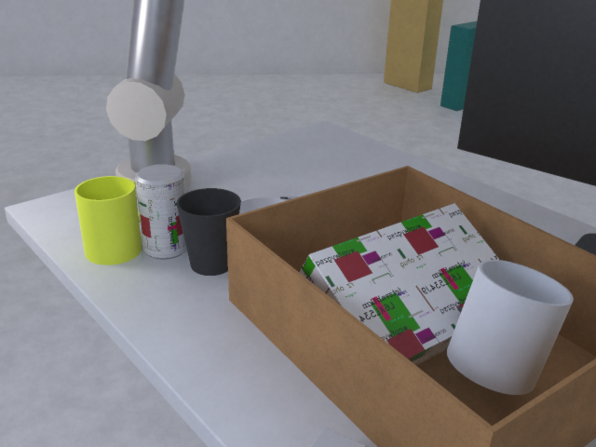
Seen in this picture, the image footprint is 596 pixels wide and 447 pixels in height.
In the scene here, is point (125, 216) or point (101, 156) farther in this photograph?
point (101, 156)

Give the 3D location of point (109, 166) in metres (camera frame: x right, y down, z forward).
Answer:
(-0.820, -0.249, 2.687)

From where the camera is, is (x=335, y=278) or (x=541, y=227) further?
(x=541, y=227)

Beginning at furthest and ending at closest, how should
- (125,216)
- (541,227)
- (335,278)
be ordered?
(541,227) > (125,216) > (335,278)

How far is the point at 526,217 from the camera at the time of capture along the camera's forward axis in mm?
1021

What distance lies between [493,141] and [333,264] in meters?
0.394

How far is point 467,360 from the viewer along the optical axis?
0.597 metres

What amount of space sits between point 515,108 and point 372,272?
0.377 metres

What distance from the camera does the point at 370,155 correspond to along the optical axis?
1.241 meters

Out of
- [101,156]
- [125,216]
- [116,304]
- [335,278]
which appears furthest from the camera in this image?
[101,156]

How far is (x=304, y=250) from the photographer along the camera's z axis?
83.6 cm

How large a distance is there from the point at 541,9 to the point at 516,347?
18.78 inches

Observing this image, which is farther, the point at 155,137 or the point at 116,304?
the point at 155,137

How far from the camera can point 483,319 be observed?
1.906 ft

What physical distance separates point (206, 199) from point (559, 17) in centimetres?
52.6

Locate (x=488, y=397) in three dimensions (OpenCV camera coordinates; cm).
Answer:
(20.1, 18.3, 65.1)

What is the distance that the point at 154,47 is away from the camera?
94.8 cm

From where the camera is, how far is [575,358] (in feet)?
2.327

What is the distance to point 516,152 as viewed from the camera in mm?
902

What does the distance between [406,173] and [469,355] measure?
1.179ft

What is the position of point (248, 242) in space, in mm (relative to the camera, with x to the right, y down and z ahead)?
(-57, 22, 709)

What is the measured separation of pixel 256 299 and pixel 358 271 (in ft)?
0.444

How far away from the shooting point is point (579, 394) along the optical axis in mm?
531
